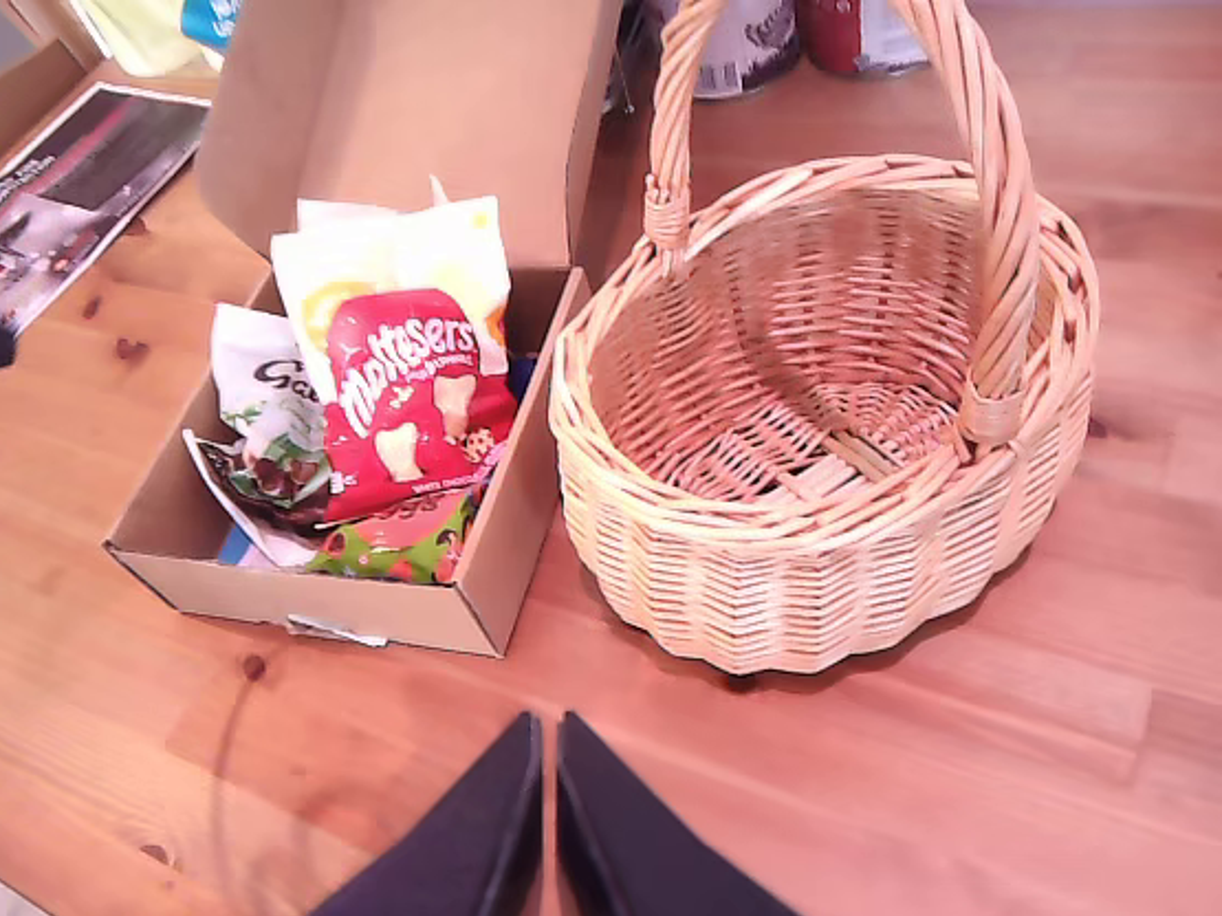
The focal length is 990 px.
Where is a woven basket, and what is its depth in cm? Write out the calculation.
Location: (804, 553)
Opposite edges: (562, 337), (1095, 337)
Apparent size = 1095 − 562 = 533 px
True size ≈ 19.6 cm
Depth = focal length × true size / apparent size = 990 × 19.6 / 533 = 36.4 cm
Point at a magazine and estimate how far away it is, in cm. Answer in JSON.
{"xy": [58, 179], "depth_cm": 87.6}
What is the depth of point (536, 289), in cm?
54.1
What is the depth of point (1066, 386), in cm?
34.5
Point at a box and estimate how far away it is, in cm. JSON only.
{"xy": [287, 578], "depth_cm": 46.7}
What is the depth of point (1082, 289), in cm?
37.4
